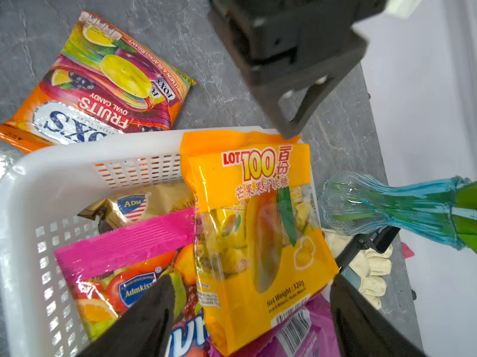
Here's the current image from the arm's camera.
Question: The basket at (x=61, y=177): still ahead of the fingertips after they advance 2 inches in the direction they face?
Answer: Yes.

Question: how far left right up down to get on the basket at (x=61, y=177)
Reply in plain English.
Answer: In the wrist camera view, aligning the jaws with the basket at (x=61, y=177) takes a move of 5 inches left and 1 inch up.

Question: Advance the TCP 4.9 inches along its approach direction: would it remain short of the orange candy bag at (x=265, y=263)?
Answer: No.

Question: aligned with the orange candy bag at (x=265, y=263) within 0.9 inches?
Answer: No.

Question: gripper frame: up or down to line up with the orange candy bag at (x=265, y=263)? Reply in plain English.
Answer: For pointing at the orange candy bag at (x=265, y=263), the required vertical shift in gripper coordinates is down.

